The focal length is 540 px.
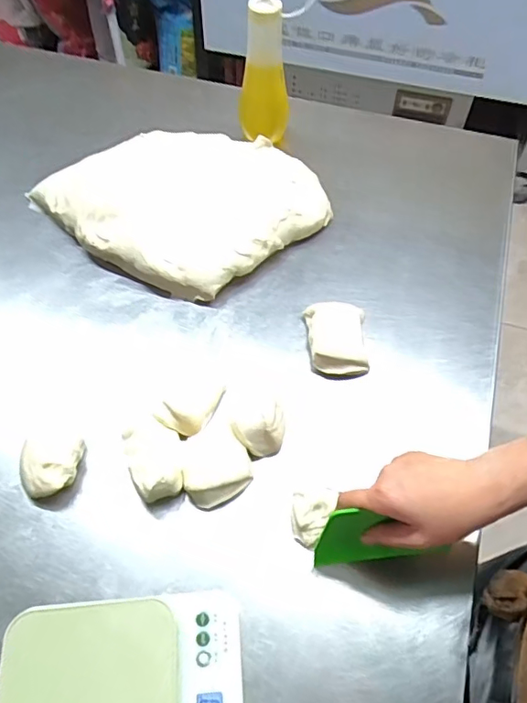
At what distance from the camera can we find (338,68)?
202.6 cm

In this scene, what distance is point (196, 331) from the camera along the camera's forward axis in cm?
65.7

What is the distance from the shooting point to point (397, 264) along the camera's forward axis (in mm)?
735

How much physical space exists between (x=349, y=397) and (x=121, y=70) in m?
0.83

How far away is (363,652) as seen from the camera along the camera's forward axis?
18.40 inches

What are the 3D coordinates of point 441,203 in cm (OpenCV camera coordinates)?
(26.8, -22.3, 81.2)

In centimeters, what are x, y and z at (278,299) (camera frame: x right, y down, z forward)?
(1.9, -6.6, 68.9)

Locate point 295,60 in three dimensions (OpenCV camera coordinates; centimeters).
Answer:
(12.8, -114.5, 212.3)

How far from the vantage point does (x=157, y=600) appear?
0.46m

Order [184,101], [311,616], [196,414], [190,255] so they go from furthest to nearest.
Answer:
[184,101]
[190,255]
[196,414]
[311,616]

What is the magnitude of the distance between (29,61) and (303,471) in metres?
1.02

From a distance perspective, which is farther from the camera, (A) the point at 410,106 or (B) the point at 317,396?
(A) the point at 410,106

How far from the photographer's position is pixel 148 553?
0.51 meters

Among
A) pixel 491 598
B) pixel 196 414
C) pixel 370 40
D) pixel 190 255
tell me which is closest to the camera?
pixel 491 598

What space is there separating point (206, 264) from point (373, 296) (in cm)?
21.7

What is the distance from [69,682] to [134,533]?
132mm

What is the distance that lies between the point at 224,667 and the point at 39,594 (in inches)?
7.18

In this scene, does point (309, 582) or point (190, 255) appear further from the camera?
point (190, 255)

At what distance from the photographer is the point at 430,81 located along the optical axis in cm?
189.1

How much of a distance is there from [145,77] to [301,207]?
1.746ft

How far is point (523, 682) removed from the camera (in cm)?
34.1

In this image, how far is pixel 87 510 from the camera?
53.7cm

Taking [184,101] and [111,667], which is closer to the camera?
[111,667]
